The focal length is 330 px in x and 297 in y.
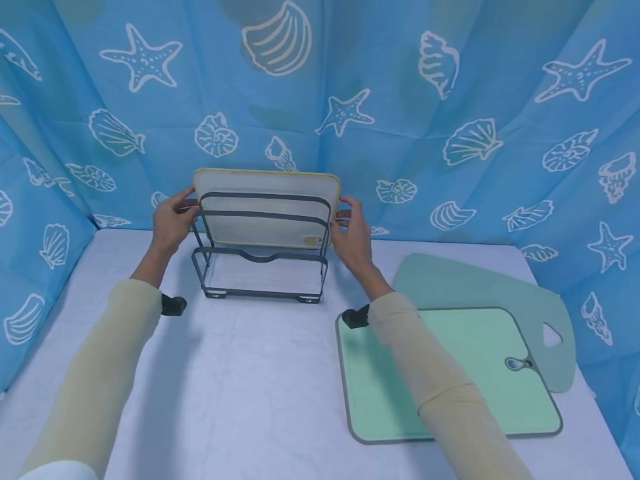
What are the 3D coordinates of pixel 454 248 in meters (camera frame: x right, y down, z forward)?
(0.308, 0.023, 0.795)

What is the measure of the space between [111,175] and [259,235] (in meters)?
0.312

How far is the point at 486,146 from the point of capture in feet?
1.971

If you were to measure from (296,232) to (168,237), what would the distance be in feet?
0.807

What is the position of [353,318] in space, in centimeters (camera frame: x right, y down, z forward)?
(5.1, 13.5, 51.6)

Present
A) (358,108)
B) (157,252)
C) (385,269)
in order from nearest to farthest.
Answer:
(157,252), (358,108), (385,269)

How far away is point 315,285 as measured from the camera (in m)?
0.724

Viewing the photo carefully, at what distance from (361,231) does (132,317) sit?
37.3cm

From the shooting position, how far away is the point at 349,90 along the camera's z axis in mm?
505

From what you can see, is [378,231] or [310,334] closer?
[310,334]

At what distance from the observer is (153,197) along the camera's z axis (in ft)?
2.139

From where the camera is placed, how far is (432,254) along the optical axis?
0.766m

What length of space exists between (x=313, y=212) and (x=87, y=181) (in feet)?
1.493

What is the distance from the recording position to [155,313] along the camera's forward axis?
42.9 centimetres

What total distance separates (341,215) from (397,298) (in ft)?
0.722

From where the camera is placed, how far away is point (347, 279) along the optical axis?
0.713 metres

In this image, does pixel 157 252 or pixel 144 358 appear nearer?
pixel 157 252

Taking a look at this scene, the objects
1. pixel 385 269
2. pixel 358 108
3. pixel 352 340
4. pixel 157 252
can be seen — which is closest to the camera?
pixel 157 252

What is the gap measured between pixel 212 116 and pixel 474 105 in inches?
16.13

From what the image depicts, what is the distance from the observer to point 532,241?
0.832 meters

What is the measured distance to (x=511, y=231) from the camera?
2.545ft

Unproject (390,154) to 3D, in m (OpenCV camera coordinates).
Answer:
(0.122, -0.166, 0.595)

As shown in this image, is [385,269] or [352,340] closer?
[352,340]
